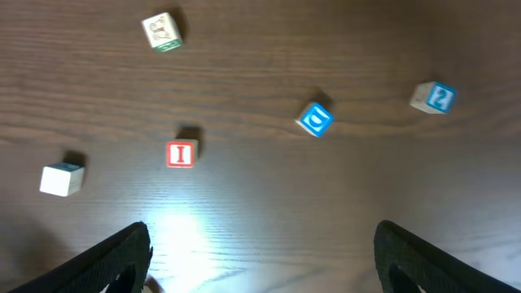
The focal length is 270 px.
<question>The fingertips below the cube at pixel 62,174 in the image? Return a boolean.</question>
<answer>true</answer>
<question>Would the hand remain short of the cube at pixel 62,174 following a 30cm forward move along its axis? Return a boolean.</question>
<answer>false</answer>
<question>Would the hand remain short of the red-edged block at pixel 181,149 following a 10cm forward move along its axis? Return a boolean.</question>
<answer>true</answer>
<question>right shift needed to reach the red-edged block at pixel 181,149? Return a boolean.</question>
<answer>false</answer>
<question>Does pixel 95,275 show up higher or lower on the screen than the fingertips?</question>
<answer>lower</answer>
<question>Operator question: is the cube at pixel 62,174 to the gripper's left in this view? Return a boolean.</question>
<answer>true</answer>
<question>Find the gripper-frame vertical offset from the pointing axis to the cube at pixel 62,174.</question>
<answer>8.6cm down</answer>
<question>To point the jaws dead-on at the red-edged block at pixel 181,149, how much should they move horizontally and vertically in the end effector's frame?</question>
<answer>8.9cm to the left; 6.0cm down</answer>
